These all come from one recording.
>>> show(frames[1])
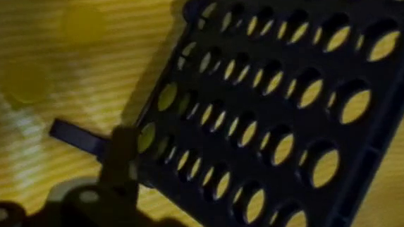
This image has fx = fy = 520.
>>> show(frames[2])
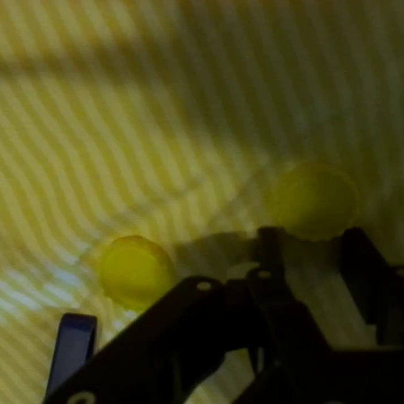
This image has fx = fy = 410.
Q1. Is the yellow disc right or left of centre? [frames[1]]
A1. left

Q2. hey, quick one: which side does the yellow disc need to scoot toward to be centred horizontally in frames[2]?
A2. left

